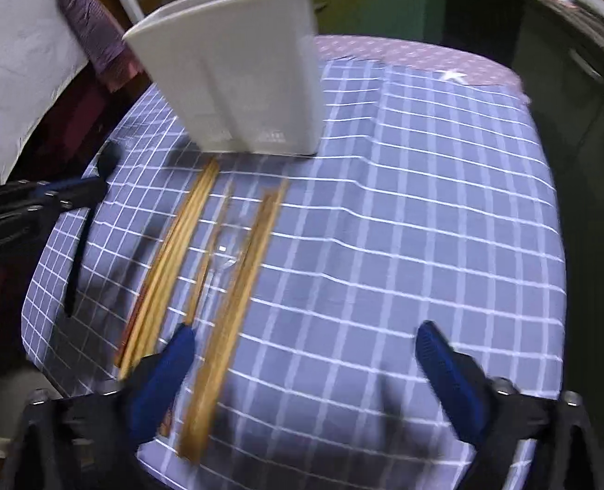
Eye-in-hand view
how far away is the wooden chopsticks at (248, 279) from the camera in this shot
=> About 21.8 centimetres.
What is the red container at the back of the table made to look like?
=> The container is white, not red.
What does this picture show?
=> A robot gripper's view of a table with a blue checked cloth, on which wooden chopsticks lie near a white container.
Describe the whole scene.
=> A small table with rounded edges is covered by a blue cloth with a white grid pattern. Several wooden sticks lie side by side on its left part, in front of a white container, and a dark utensil is held in a black gripper at the left edge. Two blue-padded gripper fingers reach in from the bottom of the view.
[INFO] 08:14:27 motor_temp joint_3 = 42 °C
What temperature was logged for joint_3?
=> 42 °C
